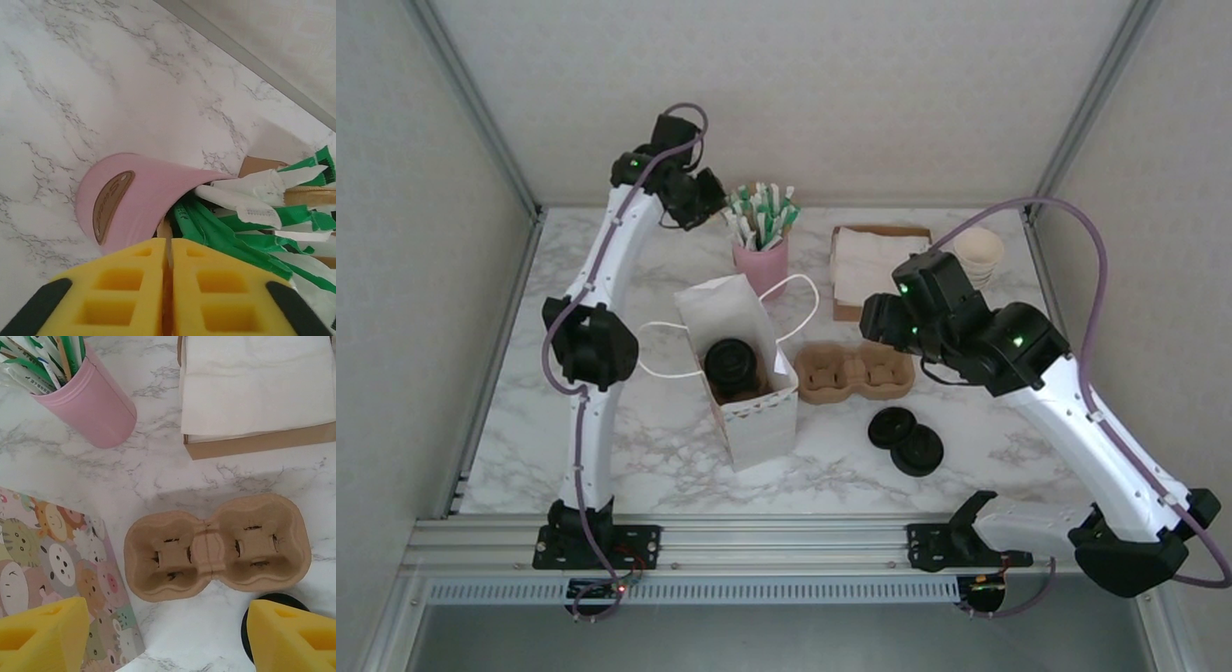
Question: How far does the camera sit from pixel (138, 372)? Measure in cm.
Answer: 51.2

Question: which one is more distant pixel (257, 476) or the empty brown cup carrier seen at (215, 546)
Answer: pixel (257, 476)

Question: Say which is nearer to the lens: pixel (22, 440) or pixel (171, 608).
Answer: pixel (171, 608)

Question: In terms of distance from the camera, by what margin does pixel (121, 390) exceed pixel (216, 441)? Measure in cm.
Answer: 6.7

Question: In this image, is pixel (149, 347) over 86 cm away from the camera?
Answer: No.

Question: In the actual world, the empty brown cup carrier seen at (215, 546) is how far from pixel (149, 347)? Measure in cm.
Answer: 40.8

